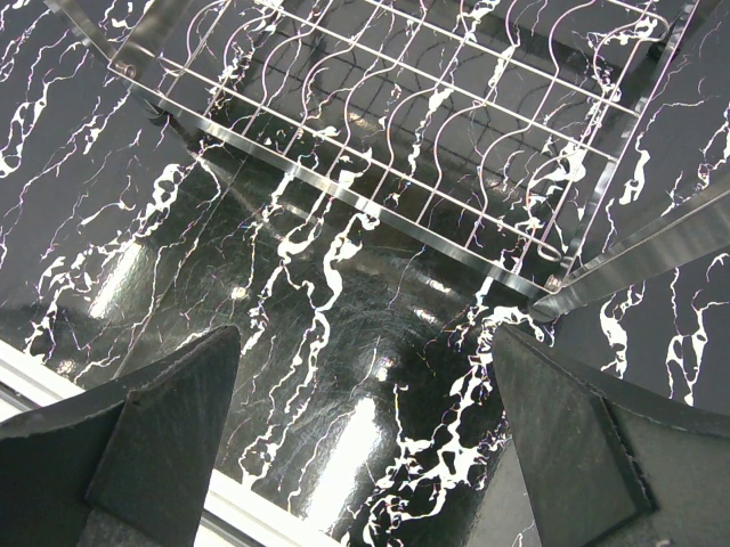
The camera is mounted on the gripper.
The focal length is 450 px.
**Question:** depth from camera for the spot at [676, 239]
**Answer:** about 16.5 centimetres

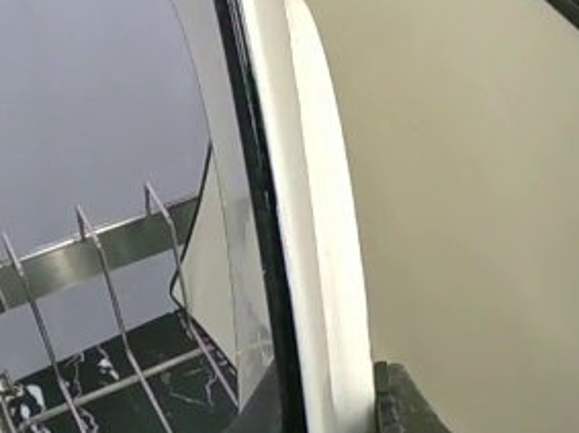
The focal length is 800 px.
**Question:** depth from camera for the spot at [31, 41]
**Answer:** about 52.1 centimetres

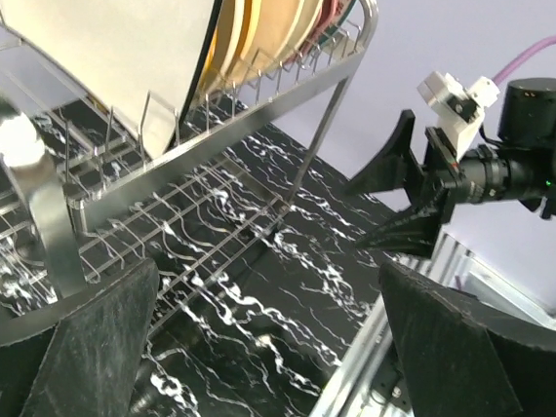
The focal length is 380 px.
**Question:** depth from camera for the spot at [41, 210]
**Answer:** about 20.0 centimetres

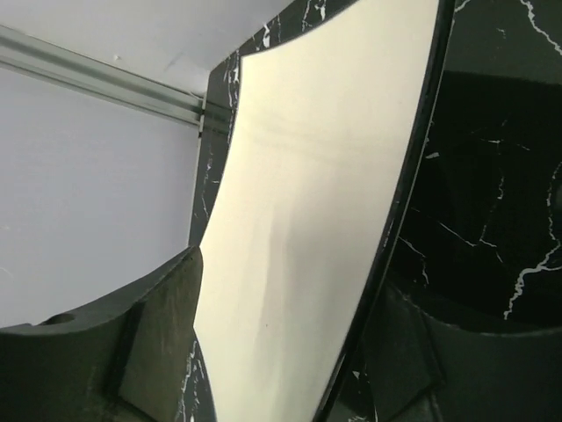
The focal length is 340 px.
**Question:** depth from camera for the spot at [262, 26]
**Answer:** about 29.8 centimetres

